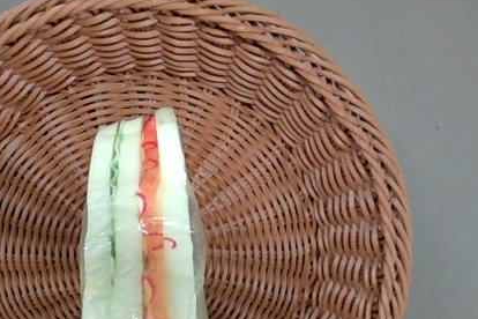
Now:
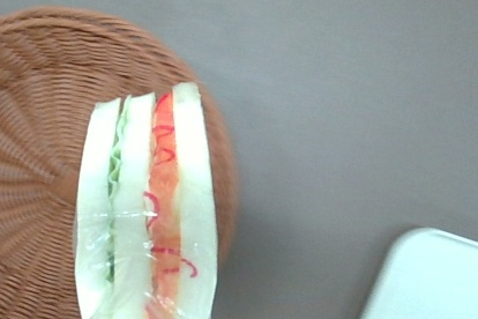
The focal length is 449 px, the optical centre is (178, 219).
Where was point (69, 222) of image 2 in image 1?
hidden
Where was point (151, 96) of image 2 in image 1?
moved
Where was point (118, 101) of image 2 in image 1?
moved
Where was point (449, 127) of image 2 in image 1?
out of view
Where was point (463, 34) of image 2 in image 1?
out of view
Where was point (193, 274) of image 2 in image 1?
moved
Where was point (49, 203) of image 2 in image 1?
hidden
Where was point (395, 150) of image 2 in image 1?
out of view
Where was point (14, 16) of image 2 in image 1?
out of view
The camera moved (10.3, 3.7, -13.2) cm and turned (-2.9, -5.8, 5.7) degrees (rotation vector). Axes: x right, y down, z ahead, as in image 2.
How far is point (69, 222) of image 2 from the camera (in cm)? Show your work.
Same point in image 1: hidden, so can't triangulate
Estimated depth: about 42.4 cm
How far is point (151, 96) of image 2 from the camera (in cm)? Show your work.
Same point in image 1: it moved, so can't triangulate
Estimated depth: about 16.6 cm
